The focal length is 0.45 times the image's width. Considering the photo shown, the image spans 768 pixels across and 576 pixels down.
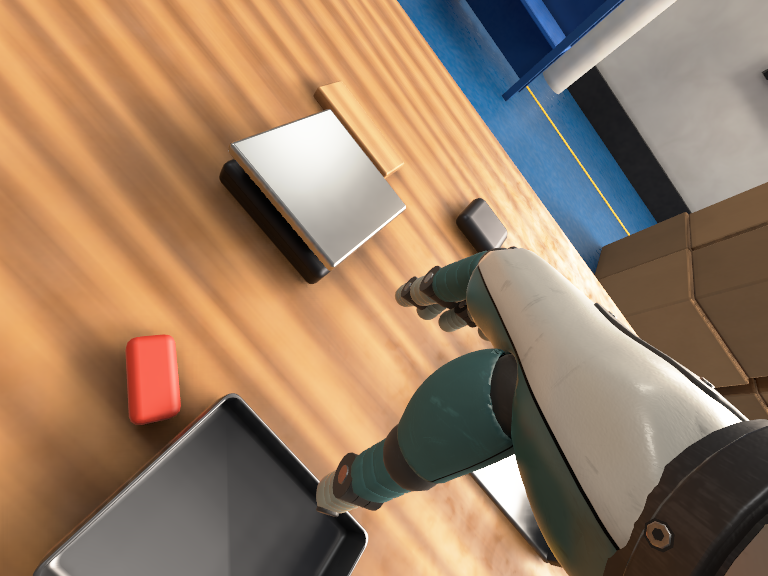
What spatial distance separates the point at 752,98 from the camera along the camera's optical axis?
137.26 inches

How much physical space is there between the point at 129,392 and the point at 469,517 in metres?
0.346

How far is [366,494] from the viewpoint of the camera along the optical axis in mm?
131

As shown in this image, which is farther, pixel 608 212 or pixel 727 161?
pixel 727 161

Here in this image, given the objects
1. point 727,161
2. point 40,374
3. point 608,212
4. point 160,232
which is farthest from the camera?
point 727,161

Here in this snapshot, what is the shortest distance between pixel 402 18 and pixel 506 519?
0.838 meters

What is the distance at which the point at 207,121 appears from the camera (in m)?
0.368

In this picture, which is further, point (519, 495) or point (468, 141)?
point (468, 141)

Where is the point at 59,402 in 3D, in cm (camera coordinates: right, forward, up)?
(-20.9, 23.3, -7.4)

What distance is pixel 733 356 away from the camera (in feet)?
6.426

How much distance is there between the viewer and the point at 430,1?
2762 mm

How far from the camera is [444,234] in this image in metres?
0.534

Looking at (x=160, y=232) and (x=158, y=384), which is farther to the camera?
(x=160, y=232)

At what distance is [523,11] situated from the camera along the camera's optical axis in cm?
291.0

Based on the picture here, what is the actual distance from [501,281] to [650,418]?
0.194 ft

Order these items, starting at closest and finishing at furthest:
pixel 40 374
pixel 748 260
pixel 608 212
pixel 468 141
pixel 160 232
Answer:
1. pixel 40 374
2. pixel 160 232
3. pixel 468 141
4. pixel 748 260
5. pixel 608 212

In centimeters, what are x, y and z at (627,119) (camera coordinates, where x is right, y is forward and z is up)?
(271.1, 402.7, 187.6)

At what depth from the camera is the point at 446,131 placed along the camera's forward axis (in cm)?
64.2

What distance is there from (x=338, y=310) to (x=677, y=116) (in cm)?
503.8

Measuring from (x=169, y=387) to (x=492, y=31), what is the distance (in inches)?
149.12

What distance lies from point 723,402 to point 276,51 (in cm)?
54.8

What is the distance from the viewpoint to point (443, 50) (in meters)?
2.593

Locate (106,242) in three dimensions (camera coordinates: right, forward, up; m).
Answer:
(-0.214, 0.279, 0.035)
